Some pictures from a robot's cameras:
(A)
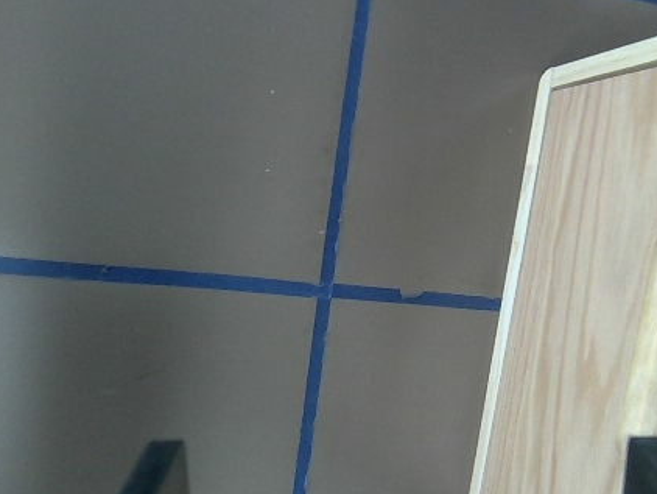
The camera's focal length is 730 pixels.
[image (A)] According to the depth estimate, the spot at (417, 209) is 49.3 centimeters from the camera.
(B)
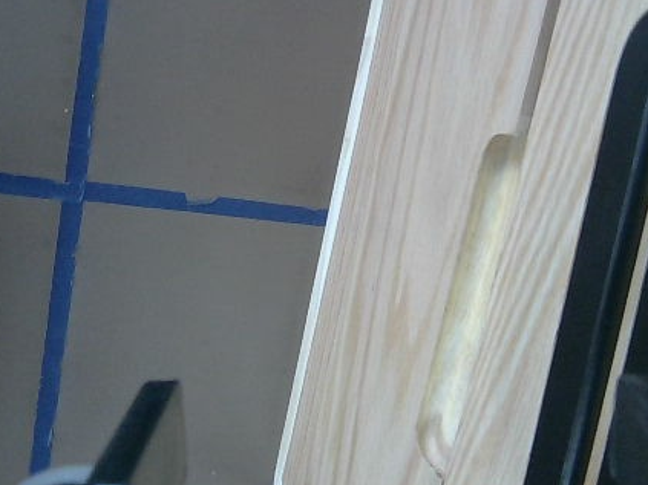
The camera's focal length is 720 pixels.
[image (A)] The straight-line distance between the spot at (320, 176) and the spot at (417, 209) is 7.2 centimeters.
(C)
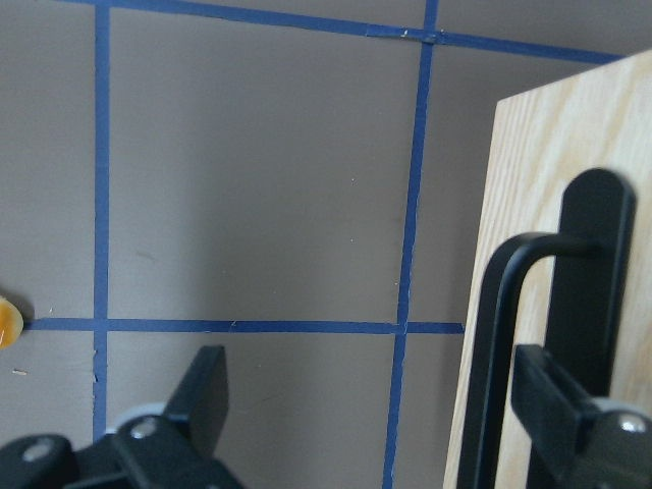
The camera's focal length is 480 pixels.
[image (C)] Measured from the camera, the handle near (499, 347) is 14.0 centimeters away.
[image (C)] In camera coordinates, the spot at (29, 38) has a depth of 33.1 centimeters.
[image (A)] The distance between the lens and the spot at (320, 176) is 47.3 centimeters.
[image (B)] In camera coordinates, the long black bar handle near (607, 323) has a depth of 15.2 centimeters.
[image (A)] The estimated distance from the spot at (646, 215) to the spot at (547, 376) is 12.3 centimeters.
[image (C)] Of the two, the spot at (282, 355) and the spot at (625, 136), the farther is the spot at (282, 355).
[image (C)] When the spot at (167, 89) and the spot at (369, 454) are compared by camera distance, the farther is the spot at (369, 454).
